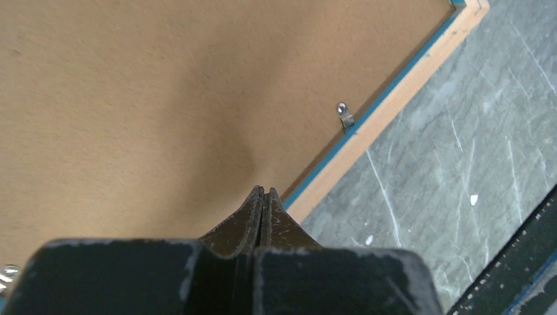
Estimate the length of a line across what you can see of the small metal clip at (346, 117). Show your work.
Actual size ≈ 1.7 cm
Edges: (340, 102), (350, 127)
Size in the image = √((350 - 340)² + (127 - 102)²) = 27 px
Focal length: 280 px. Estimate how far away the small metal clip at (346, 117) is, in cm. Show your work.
Depth = focal length × actual size / size in the image = 280 × 1.7 / 27 = 17.6 cm
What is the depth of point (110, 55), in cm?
14.0
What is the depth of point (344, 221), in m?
0.213
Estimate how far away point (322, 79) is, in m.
0.174
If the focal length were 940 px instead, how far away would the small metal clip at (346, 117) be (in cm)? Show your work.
Depth = focal length × actual size / size in the image = 940 × 1.7 / 27 = 59.2 cm
